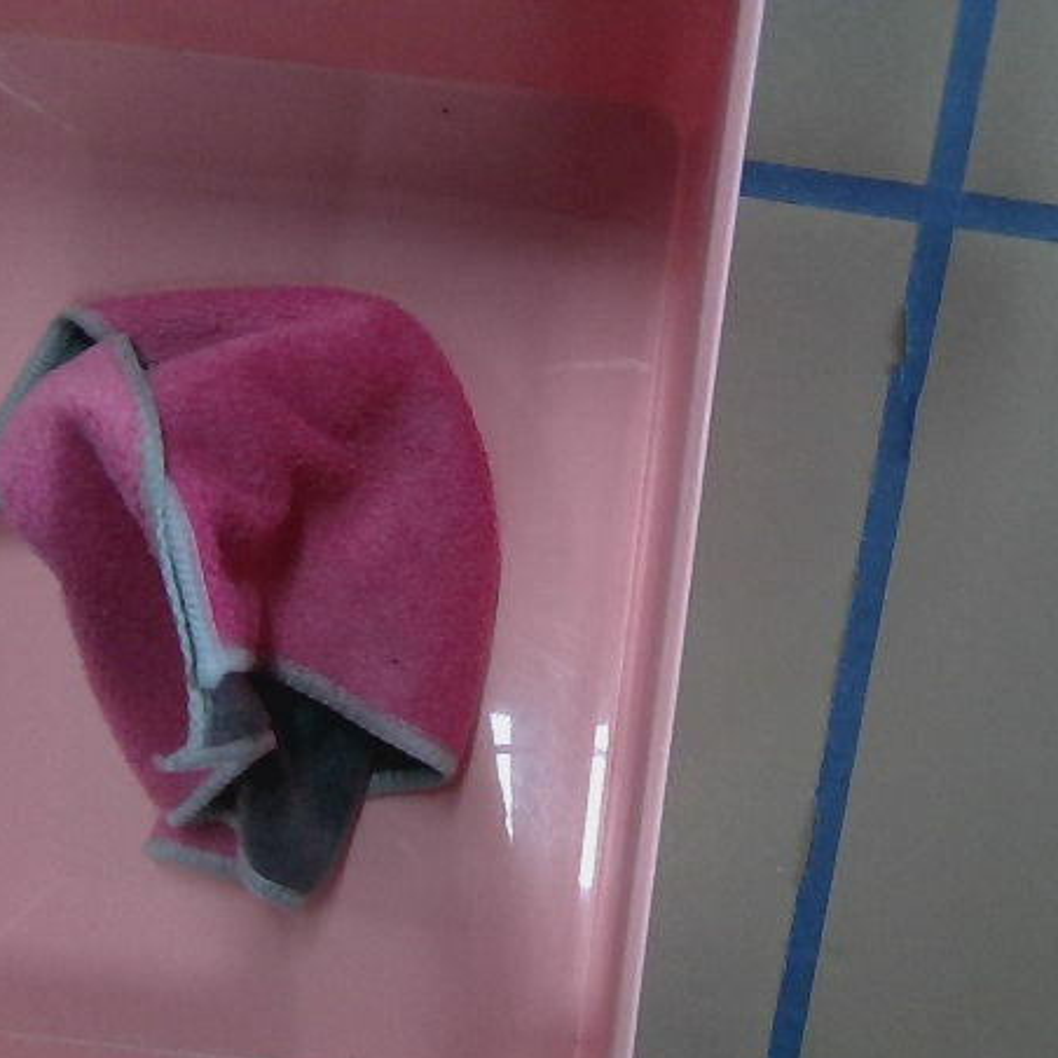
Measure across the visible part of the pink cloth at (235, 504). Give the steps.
Physical size ~ 16.4 cm
Edges: (107, 302), (414, 787)
Size in pixels = sqrt((414 - 107)**2 + (787 - 302)**2) = 574 px
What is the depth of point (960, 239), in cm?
30.9
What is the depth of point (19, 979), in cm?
34.3
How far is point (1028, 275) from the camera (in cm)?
31.1
